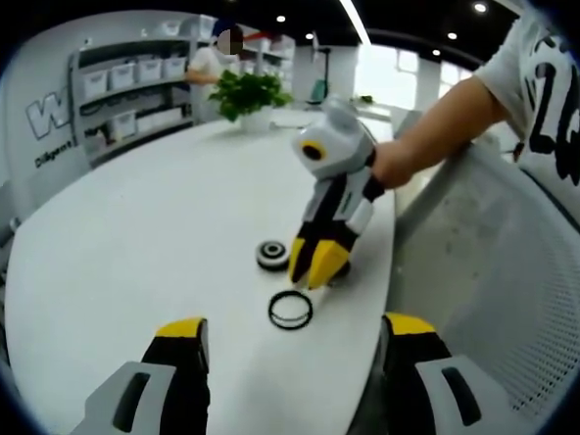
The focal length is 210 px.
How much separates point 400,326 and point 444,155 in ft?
0.84

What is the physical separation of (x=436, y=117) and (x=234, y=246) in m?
0.34

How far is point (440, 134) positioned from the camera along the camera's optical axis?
210 millimetres

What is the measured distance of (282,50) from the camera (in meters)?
3.19

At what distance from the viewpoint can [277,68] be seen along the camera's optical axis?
336.3cm

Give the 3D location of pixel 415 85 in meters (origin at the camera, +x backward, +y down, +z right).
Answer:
(-3.328, -2.950, 2.771)

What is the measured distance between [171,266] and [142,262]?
5.6 cm

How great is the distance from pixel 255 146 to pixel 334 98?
0.54 m

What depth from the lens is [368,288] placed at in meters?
0.22

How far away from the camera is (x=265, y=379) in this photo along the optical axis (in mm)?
138

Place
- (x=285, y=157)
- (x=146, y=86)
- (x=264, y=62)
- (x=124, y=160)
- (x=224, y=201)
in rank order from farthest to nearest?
1. (x=264, y=62)
2. (x=146, y=86)
3. (x=124, y=160)
4. (x=285, y=157)
5. (x=224, y=201)

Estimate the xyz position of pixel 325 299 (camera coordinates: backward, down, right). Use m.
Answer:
(-0.212, 0.088, 0.039)

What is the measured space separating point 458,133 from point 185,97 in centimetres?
309.3

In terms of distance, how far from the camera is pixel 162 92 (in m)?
1.99

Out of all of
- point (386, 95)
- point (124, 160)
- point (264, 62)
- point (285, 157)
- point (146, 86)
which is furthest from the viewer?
point (386, 95)

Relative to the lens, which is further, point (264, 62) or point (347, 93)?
point (347, 93)

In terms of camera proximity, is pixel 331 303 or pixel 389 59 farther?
pixel 389 59

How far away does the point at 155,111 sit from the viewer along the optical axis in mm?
2047

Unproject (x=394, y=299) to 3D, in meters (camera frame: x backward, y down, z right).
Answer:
(-0.254, 0.115, 0.148)

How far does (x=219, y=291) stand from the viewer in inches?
8.46

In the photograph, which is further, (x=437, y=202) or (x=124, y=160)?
(x=124, y=160)

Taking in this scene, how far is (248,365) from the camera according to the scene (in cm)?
14.8

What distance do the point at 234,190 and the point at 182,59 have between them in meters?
2.34
